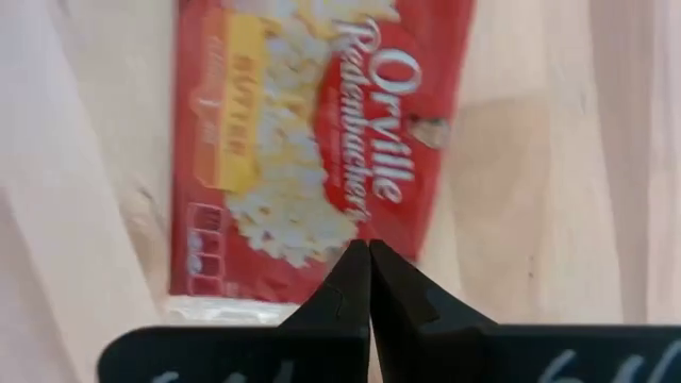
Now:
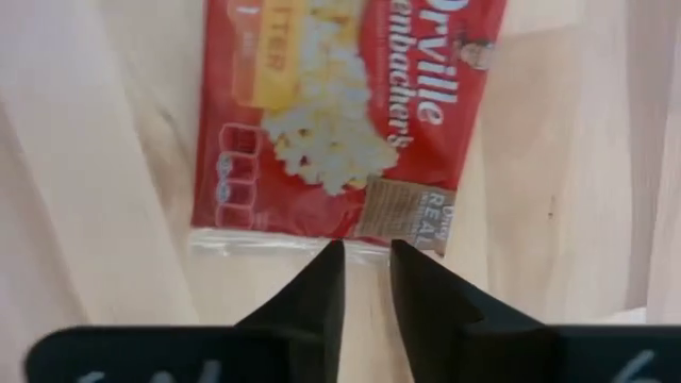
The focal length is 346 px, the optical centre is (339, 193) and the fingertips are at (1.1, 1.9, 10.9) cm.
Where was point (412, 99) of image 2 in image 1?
[368, 177]
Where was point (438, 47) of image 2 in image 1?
[392, 127]
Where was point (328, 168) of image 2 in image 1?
[290, 243]
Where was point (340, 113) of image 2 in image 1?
[298, 192]
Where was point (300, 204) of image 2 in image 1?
[266, 275]
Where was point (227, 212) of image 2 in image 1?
[198, 282]
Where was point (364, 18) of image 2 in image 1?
[317, 104]
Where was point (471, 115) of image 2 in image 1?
[430, 189]
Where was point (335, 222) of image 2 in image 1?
[301, 290]
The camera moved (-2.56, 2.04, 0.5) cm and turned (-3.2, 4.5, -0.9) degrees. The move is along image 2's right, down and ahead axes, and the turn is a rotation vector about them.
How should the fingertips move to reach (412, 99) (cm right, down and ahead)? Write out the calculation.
In image 1: (368, 177)
Lens distortion: small
With the camera's turn undone = (368, 177) rotated by (3.2, -4.5, 0.9) degrees = (341, 158)
Parallax in x = 341 − 412 = -71 px
Pixels from centre = 341 − 339 = 2 px
Depth = (focal length × move right − pixels from centre × move ahead) / parallax = (346 × (-2.56) − 2 × 0.5) / (-71) = (-885.76 − 1) / (-71) = -886.76 / (-71) = 12.5 cm
Right of the camera = (x − centre x) × depth / focal length = (412 − 339) × 12.5 / 346 = 2.6 cm
Down from the camera = (y − centre y) × depth / focal length = (99 − 193) × 12.5 / 346 = -3.4 cm
Offset = (right, down, depth) − fingertips = (2.6, -3.4, 12.5) − (1.1, 1.9, 10.9) = (1.5, -5.3, 1.6) cm
Between the fingers? no
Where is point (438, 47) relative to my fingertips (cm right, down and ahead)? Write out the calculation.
In image 1: (392, 127)
Lens distortion: small
With the camera's turn undone = (392, 127) rotated by (3.2, -4.5, 0.9) degrees = (366, 108)
Parallax in x = 366 − 438 = -72 px
Pixels from centre = 366 − 339 = 27 px
Depth = (focal length × move right − pixels from centre × move ahead) / parallax = (346 × (-2.56) − 27 × 0.5) / (-72) = (-885.76 − 13.5) / (-72) = -899.26 / (-72) = 12.5 cm
Right of the camera = (x − centre x) × depth / focal length = (438 − 339) × 12.5 / 346 = 3.6 cm
Down from the camera = (y − centre y) × depth / focal length = (47 − 193) × 12.5 / 346 = -5.3 cm
Offset = (right, down, depth) − fingertips = (3.6, -5.3, 12.5) − (1.1, 1.9, 10.9) = (2.5, -7.2, 1.6) cm
Between the fingers? no
